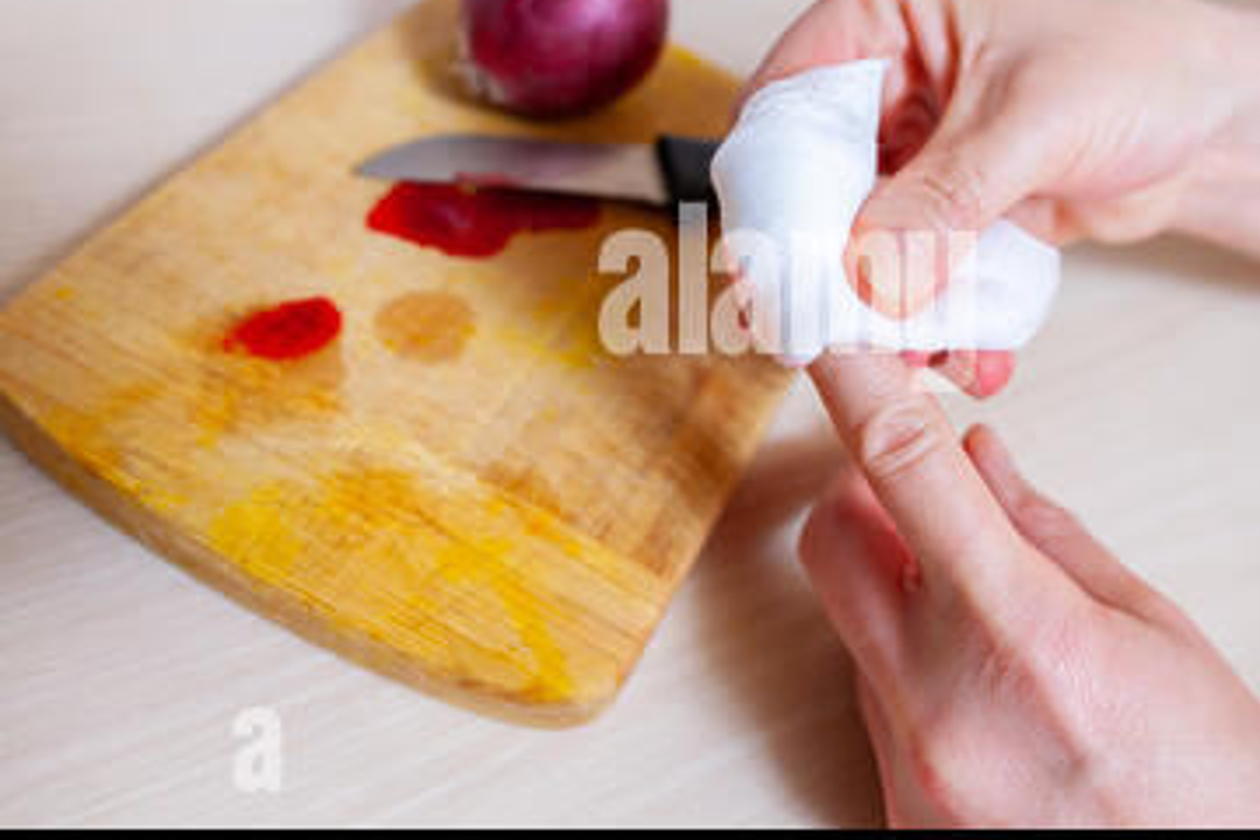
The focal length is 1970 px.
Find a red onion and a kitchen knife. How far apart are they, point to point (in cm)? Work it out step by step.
Red onion: at (568, 5), depth: about 60.7 cm
Kitchen knife: at (558, 166), depth: about 60.4 cm
Offset across the image: about 5.0 cm
Depth offset = 60.7 - 60.4 = 0.3 cm
Distance = sqrt(offset across the image^2 + depth offset^2) = sqrt(5.0^2 + 0.3^2) = 5.0 cm
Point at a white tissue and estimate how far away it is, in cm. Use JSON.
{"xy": [813, 222], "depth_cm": 49.0}
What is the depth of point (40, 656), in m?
0.490
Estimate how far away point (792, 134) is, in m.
0.504
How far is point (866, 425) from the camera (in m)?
0.492
